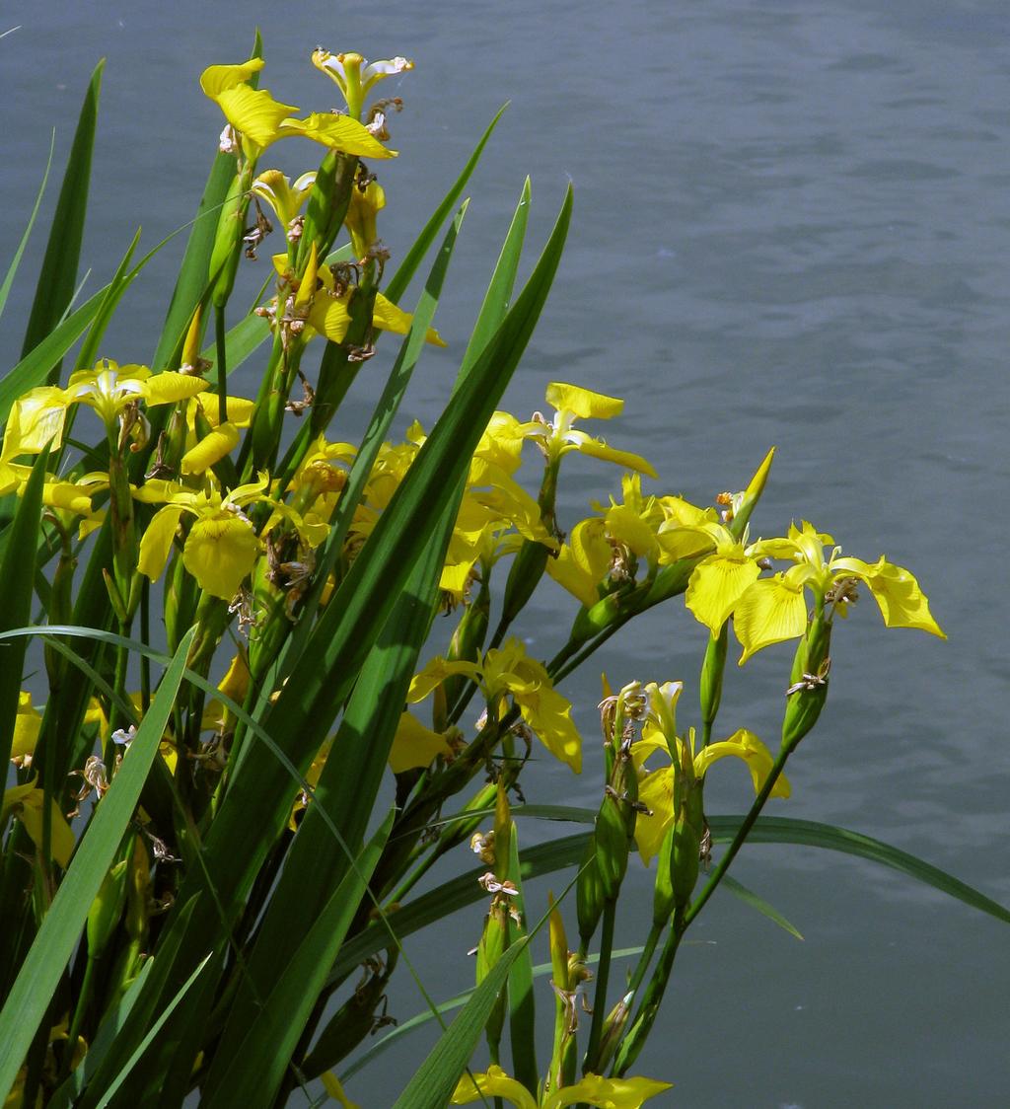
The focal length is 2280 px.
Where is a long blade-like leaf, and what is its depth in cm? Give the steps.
Position in the image: (65, 229)
Opposite edges: (50, 377), (104, 60)
Size in the image = sqrt((104 - 50)^2 + (377 - 60)^2) = 322 px
Real size ≈ 16.7 cm
Distance = focal length * real size / size in the image = 2280 * 16.7 / 322 = 118.2 cm
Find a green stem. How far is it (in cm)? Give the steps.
Position in the image: (686, 921)
Opposite edges: (613, 1071), (793, 744)
Size in the image = sqrt((793 - 613)^2 + (1071 - 744)^2) = 373 px
Real size ≈ 14.3 cm
Distance = focal length * real size / size in the image = 2280 * 14.3 / 373 = 87.4 cm
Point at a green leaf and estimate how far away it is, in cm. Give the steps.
Position in the image: (355, 624)
Opposite edges: (155, 1075), (568, 197)
Size in the image = sqrt((568 - 155)^2 + (1075 - 197)^2) = 970 px
Real size ≈ 38.7 cm
Distance = focal length * real size / size in the image = 2280 * 38.7 / 970 = 91.0 cm
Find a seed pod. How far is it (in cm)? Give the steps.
Position in the image: (327, 204)
Opposite edges: (300, 268), (344, 154)
Size in the image = sqrt((344 - 300)^2 + (268 - 154)^2) = 122 px
Real size ≈ 5.0 cm
Distance = focal length * real size / size in the image = 2280 * 5.0 / 122 = 93.4 cm
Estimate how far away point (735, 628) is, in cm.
90.1
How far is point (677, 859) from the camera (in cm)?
86.5
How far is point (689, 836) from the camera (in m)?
0.86
